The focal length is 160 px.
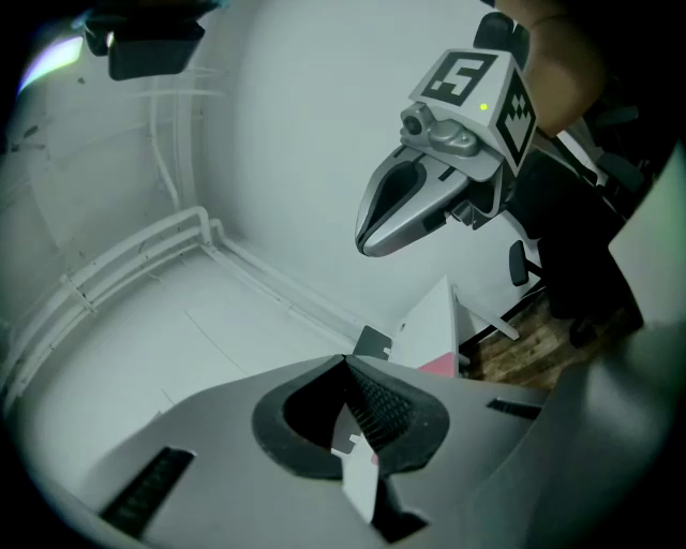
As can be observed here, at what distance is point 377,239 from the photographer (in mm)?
136

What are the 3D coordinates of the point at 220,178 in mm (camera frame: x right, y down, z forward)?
(-1402, -1117, 1403)

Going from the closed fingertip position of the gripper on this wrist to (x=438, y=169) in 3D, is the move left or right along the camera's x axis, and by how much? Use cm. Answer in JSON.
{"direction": "right", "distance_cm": 6.5}

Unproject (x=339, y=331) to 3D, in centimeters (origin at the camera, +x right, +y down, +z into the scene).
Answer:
(-3.6, 43.2, 122.5)

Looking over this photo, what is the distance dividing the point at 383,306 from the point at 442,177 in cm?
125.1

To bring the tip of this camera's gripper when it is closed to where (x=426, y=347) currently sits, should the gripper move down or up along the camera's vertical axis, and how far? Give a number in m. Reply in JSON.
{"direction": "down", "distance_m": 0.297}

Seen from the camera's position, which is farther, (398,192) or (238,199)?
(238,199)

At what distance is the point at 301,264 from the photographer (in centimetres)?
147.4

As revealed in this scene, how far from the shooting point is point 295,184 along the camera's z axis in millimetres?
1108

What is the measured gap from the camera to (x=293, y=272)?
4.987 feet

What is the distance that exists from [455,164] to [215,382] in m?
1.28

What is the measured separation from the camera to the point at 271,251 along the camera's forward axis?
1.59 metres

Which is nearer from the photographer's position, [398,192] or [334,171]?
[398,192]

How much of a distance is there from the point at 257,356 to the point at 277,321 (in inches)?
11.84

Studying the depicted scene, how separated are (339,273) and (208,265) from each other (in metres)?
1.26

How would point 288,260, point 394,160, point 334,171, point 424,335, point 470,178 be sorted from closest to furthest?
point 470,178, point 394,160, point 424,335, point 334,171, point 288,260

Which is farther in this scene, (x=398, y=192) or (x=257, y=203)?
(x=257, y=203)

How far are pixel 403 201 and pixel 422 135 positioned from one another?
0.06m

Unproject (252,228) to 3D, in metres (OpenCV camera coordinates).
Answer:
(-0.978, -0.513, 1.560)

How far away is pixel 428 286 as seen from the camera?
3.351ft

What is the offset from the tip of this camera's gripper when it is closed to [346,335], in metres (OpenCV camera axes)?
(0.014, 0.404, 1.111)

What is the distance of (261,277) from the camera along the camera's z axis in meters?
1.40

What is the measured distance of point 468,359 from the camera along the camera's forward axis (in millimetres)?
1107

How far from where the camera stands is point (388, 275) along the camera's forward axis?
1.13m

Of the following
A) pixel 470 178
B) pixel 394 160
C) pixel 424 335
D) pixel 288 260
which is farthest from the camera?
pixel 288 260

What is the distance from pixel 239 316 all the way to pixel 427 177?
1344mm

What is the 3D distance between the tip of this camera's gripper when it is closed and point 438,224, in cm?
12.0
